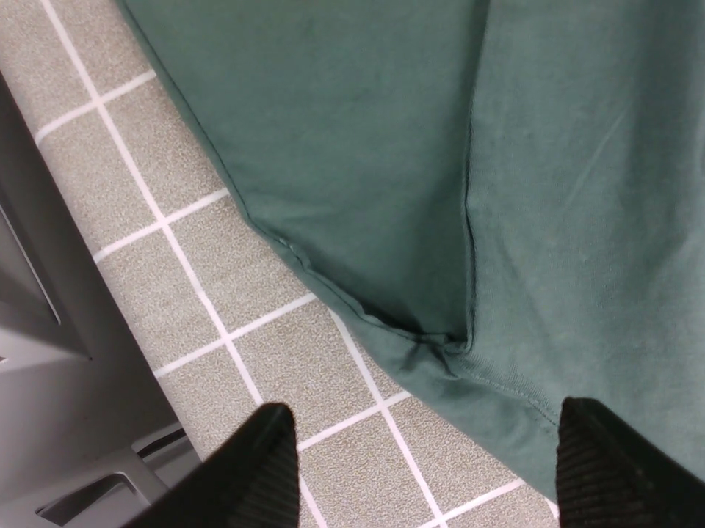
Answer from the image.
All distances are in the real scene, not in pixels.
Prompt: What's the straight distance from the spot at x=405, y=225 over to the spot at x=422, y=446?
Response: about 0.083 m

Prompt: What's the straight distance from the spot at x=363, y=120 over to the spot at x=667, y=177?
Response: about 0.108 m

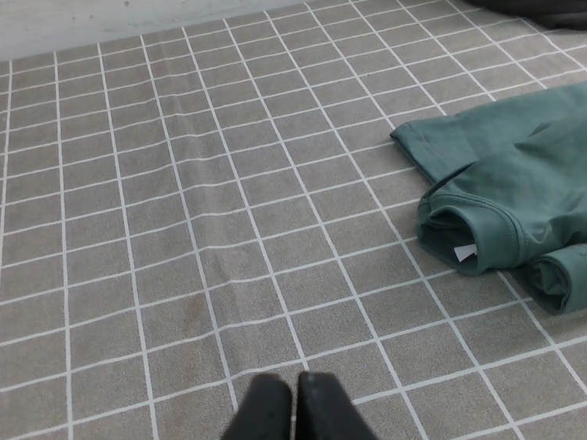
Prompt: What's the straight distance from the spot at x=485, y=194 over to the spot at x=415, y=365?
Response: about 0.140 m

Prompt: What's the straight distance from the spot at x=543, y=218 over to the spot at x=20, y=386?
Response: about 0.346 m

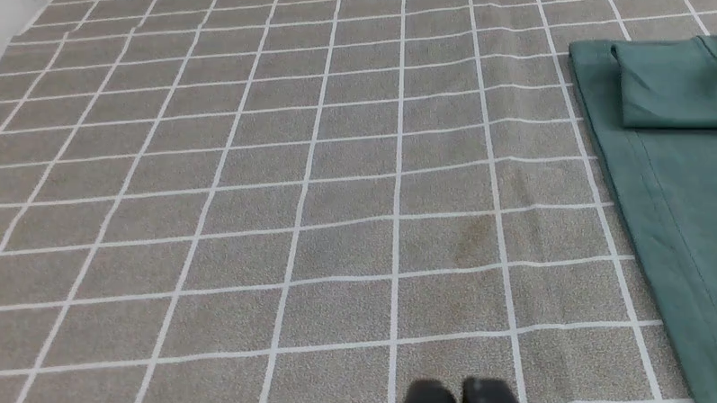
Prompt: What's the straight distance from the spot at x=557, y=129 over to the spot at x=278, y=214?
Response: about 0.154 m

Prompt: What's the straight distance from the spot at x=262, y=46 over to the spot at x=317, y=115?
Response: about 0.111 m

